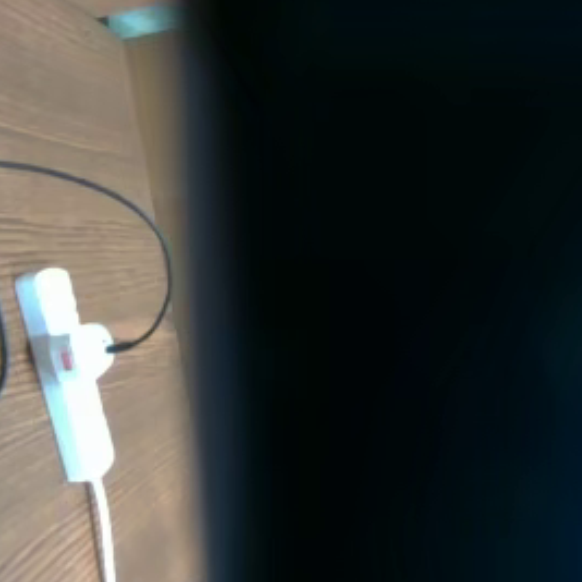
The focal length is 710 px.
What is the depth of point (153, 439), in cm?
87.9
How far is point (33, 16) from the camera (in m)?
0.731
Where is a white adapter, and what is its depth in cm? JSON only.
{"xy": [70, 343], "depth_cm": 63.8}
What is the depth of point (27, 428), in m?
0.633
